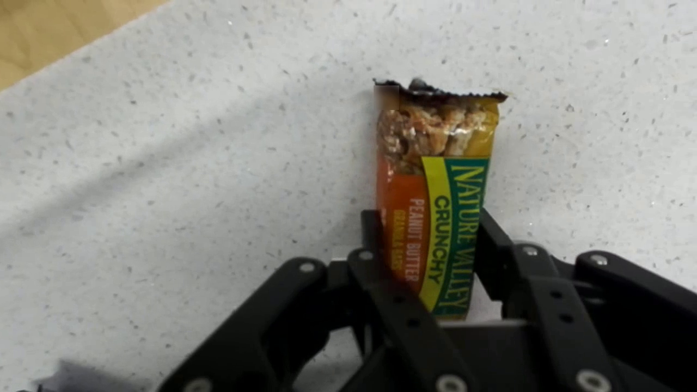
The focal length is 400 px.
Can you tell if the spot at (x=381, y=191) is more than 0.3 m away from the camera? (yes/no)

No.

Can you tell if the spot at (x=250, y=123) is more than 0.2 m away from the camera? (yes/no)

No.

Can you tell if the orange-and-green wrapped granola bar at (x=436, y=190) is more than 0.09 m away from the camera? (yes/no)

Yes.

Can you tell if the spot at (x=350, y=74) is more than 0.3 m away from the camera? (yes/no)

No.

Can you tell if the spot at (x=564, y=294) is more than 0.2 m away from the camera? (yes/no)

No.

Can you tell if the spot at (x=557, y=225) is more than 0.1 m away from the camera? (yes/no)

Yes.

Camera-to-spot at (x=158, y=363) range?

0.194 m.

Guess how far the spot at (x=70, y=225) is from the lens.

0.169 m.

